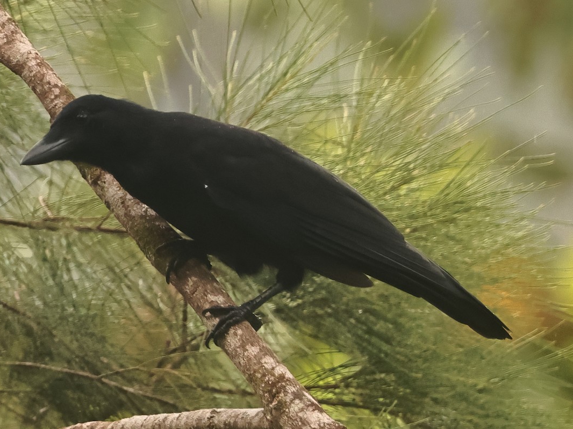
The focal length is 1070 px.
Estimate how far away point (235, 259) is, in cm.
79.3
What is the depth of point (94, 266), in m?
0.79
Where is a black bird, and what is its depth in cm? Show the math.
Position in the image: (250, 206)
Endpoints: (56, 118), (505, 326)
Apparent span = sqrt((505 - 56)**2 + (326 - 118)**2) = 495 px
True span ~ 36.0 cm
Depth = focal length * true span / apparent span = 1070 * 36.0 / 495 = 77.8 cm
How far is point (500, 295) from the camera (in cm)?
81.7
